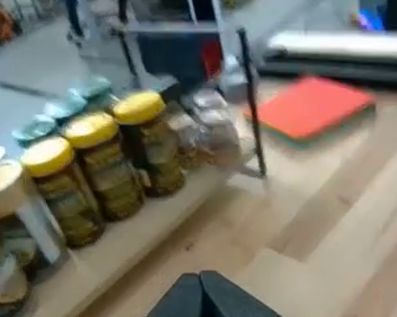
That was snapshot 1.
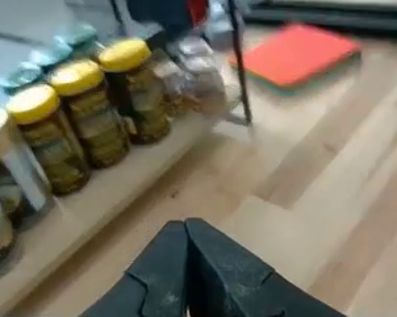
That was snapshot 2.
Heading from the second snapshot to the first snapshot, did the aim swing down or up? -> up
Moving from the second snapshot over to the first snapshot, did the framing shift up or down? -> up
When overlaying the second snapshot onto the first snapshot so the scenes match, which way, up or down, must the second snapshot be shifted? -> down
